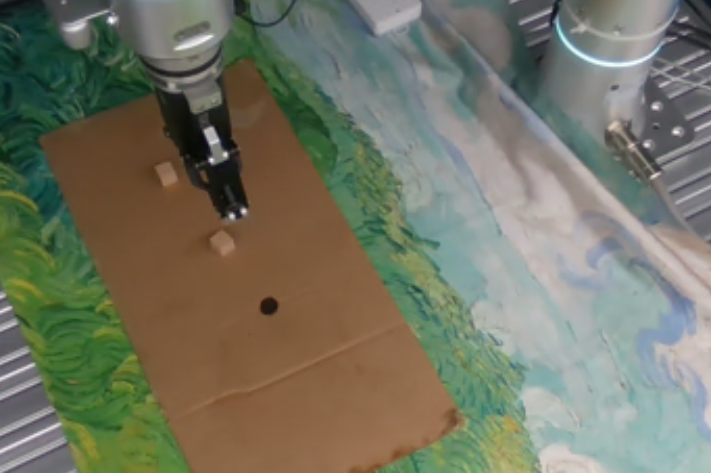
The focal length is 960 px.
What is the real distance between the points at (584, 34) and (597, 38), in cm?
1.5
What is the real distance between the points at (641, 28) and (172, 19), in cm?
55.5
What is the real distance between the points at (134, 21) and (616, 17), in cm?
54.5
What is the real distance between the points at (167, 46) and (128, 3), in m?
0.04
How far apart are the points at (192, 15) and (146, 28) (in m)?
0.04
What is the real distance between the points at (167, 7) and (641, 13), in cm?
54.6
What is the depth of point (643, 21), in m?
1.03
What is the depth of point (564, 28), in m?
1.09
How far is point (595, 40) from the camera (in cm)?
106.1
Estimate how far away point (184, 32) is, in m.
0.72
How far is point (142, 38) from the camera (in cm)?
72.7
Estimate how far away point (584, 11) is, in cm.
104.0
